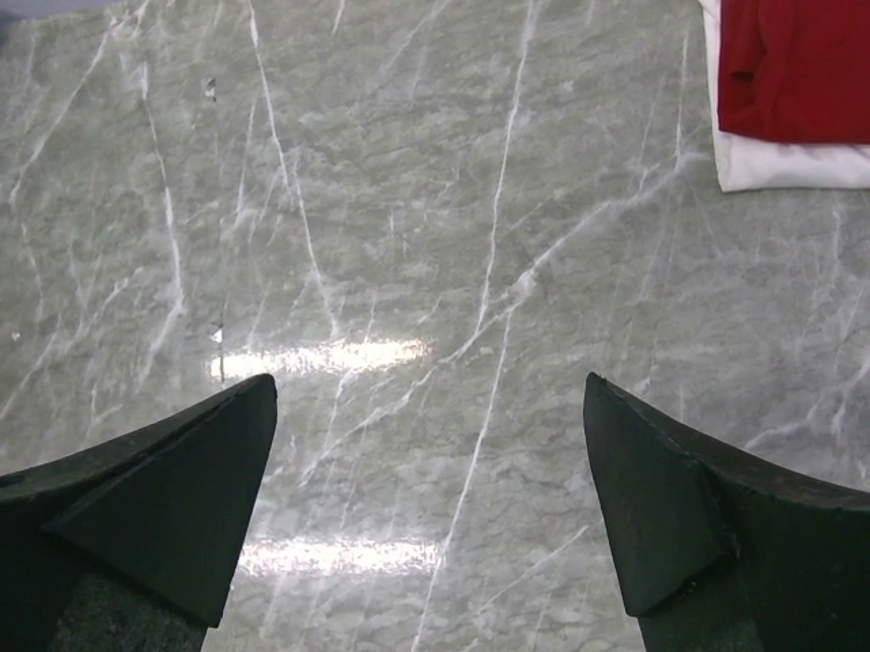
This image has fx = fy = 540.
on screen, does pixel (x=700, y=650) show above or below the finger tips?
below

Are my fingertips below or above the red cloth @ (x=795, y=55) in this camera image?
below

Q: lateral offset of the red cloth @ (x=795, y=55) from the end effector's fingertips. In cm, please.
right by 21.2

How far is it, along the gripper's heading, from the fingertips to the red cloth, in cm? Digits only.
24.5

